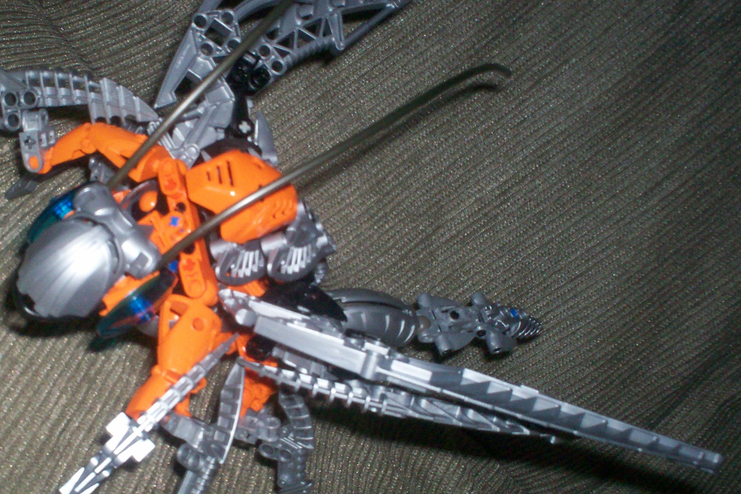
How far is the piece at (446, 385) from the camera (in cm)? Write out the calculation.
Edge pixels: (225, 309), (712, 471)
Actual size ≈ 17.1 cm
Size in the image = sqrt((712 - 225)^2 + (471 - 309)^2) = 513 px
Focal length ≈ 1160 px
Depth = focal length * actual size / size in the image = 1160 * 17.1 / 513 = 38.7 cm
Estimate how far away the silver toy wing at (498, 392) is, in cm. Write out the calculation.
Edge pixels: (226, 310), (713, 471)
Actual size ≈ 17.1 cm
Size in the image = sqrt((713 - 226)^2 + (471 - 310)^2) = 513 px
Depth = focal length * actual size / size in the image = 1160 * 17.1 / 513 = 38.7 cm
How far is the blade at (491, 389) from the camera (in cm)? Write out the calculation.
Edge pixels: (222, 305), (714, 469)
Actual size ≈ 17.3 cm
Size in the image = sqrt((714 - 222)^2 + (469 - 305)^2) = 519 px
Depth = focal length * actual size / size in the image = 1160 * 17.3 / 519 = 38.7 cm
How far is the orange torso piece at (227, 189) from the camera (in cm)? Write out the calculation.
Edge pixels: (211, 158), (272, 231)
Actual size ≈ 3.3 cm
Size in the image = sqrt((272 - 211)^2 + (231 - 158)^2) = 95 px
Depth = focal length * actual size / size in the image = 1160 * 3.3 / 95 = 40.3 cm
